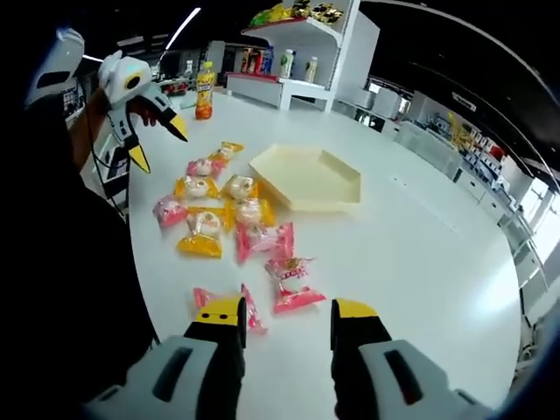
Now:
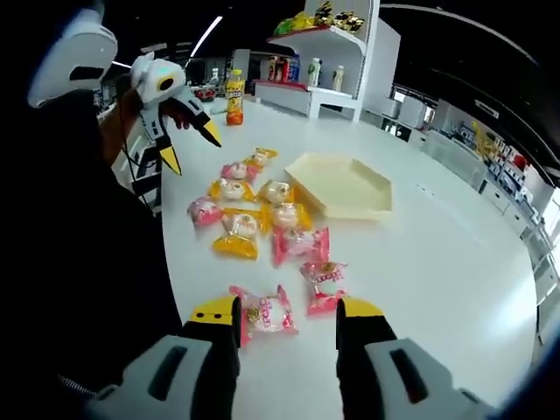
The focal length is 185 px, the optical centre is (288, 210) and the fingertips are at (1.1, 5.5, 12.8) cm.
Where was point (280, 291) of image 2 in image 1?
[243, 290]
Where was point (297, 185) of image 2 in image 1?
[260, 180]
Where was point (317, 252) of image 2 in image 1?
[280, 248]
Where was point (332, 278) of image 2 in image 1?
[296, 275]
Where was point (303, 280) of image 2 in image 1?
[268, 277]
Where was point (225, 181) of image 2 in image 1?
[189, 179]
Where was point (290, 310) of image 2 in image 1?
[254, 309]
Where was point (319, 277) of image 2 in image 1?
[284, 274]
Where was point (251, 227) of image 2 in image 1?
[214, 225]
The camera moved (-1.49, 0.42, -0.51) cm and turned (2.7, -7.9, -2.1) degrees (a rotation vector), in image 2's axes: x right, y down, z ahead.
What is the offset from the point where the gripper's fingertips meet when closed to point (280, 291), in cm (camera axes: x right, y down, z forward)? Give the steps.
Same point in image 1: (243, 290)
Lens distortion: too large to triangulate
Depth by eye ~ 15.6 cm
Right of the camera ~ -0.8 cm
Down from the camera ~ 7.3 cm
Offset = (right, down, depth) - fingertips = (-0.8, 7.3, 15.6) - (1.1, 5.5, 12.8) = (-1.9, 1.8, 2.8) cm
Is that point where the fingertips would close? no
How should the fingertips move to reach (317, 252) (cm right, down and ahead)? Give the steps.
Same point in image 1: (280, 248)
Lens distortion: small
Without the rotation = (280, 248) rotated by (-2.7, 7.9, 2.1) degrees = (304, 257)
Parallax in x = 304 - 317 = -13 px
Pixels from centre = 304 - 288 = 16 px
Depth = (focal length * move right - pixels from centre * move ahead) / parallax = (185 * (-1.49) - 16 * (-0.51)) / (-13) = (-275.65 - (-8.16)) / (-13) = -267.49 / (-13) = 20.6 cm
Right of the camera = (x - centre x) * depth / focal length = (317 - 288) * 20.6 / 185 = 3.2 cm
Down from the camera = (y - centre y) * depth / focal length = (252 - 210) * 20.6 / 185 = 4.7 cm
Offset = (right, down, depth) - fingertips = (3.2, 4.7, 20.6) - (1.1, 5.5, 12.8) = (2.1, -0.8, 7.8) cm
Is that point where the fingertips would close? no
